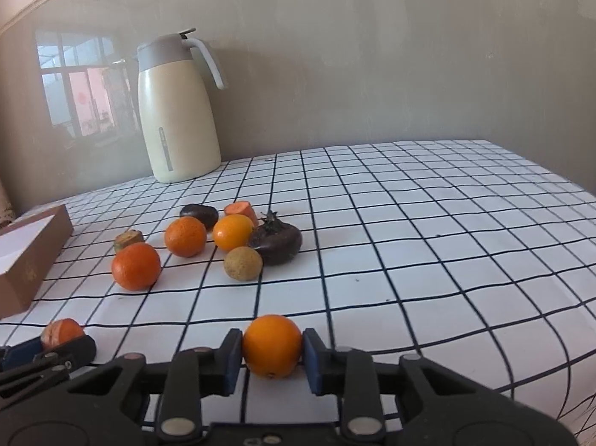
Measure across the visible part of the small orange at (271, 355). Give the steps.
True size ≈ 2.8 cm
Edge pixels: (269, 378), (275, 315)
Size in the image = √((275 − 269)² + (378 − 315)²) = 63 px
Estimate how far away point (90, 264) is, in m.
0.309
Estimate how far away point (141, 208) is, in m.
0.443
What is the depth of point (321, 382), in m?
0.096
